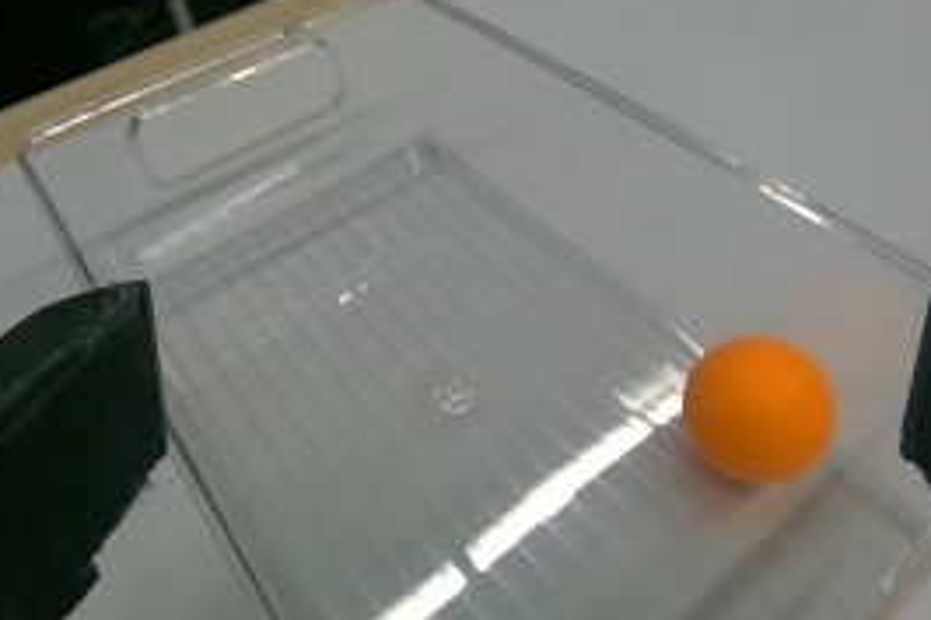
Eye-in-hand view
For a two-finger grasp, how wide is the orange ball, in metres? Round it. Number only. 0.04
